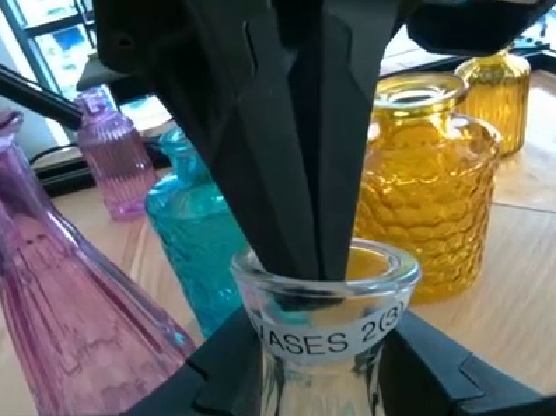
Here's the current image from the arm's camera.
Is the ribbed pink vase at pixel (109, 139) slimmer than 2 cm?
=> no
The camera is staying still. Which way should the yellow vase at pixel (495, 74) move so it's centred from side to side in the photo?
=> left
In the photo, is the ribbed pink vase at pixel (109, 139) further right or further left than the yellow vase at pixel (495, 74)?
=> left
Determine whether the yellow vase at pixel (495, 74) is down or up from the ribbed pink vase at pixel (109, 139) in the image.
=> up
In the displayed image, does the yellow vase at pixel (495, 74) lie down or up relative to the round amber vase at pixel (426, 188)?
=> up
